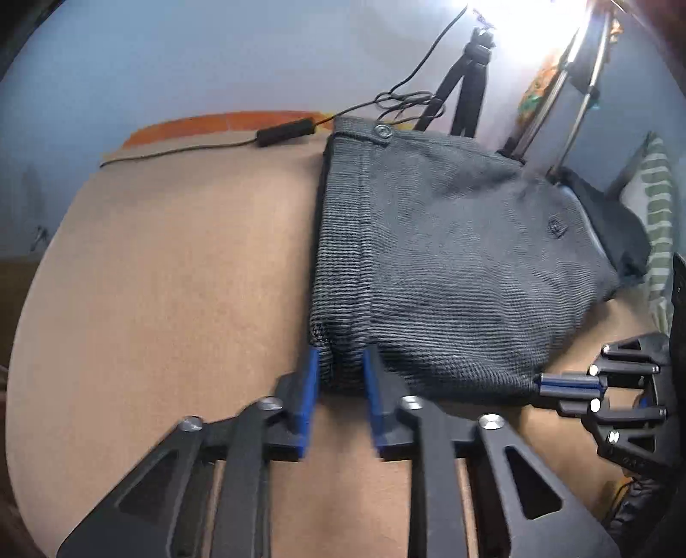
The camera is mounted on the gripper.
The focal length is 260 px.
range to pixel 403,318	13.7 cm
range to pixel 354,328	12.5 cm
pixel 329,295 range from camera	13.4 cm
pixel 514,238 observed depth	21.3 cm
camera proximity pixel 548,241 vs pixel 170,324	pixel 170,324
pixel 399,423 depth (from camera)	7.3 cm
